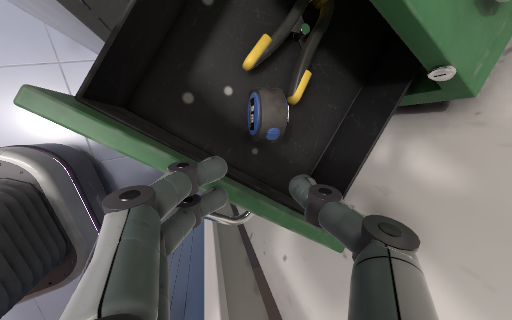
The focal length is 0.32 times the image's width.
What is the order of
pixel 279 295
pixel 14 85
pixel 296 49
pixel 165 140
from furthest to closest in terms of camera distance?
pixel 14 85
pixel 279 295
pixel 296 49
pixel 165 140

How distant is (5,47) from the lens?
0.636 meters

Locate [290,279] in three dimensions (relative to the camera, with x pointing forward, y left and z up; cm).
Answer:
(32.6, -6.3, -21.7)

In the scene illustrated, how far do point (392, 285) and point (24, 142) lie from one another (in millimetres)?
1135

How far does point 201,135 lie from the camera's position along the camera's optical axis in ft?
0.816

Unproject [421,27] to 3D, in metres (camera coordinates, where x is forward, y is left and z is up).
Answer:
(0.162, -0.150, 0.120)

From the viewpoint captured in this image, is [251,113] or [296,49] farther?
[296,49]

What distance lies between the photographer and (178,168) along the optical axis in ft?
0.322

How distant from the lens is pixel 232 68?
0.245m

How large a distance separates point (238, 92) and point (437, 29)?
212mm

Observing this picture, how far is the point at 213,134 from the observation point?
0.253 meters

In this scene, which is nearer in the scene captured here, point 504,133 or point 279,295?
point 504,133

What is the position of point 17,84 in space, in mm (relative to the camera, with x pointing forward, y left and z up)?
(660, 876, 277)

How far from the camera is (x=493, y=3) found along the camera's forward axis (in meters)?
0.179

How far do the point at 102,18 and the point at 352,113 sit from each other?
1.264 feet

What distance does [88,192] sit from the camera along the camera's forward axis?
2.189 ft

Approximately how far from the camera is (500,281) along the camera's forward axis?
14.7cm

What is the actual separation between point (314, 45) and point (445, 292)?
30.9 cm

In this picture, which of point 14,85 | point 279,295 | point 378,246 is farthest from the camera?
point 14,85

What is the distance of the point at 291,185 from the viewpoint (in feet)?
0.395

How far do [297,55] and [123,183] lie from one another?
890mm

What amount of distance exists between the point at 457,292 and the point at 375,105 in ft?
0.727

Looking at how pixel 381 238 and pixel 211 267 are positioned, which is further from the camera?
pixel 211 267
